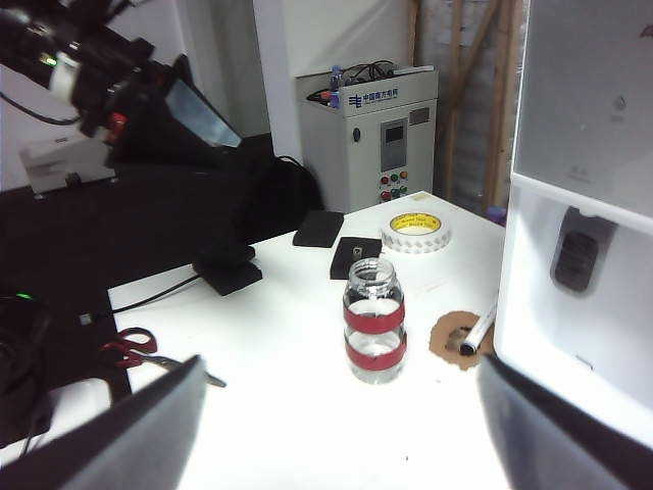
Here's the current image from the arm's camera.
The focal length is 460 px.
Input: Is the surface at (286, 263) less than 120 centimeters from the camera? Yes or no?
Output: yes
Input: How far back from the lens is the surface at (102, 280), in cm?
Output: about 212.5 centimeters
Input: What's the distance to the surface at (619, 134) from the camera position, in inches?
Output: about 12.2 inches
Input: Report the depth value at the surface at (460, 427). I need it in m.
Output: about 0.440 meters
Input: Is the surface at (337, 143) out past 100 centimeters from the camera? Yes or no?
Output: yes
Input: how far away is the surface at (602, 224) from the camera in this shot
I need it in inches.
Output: about 14.3 inches
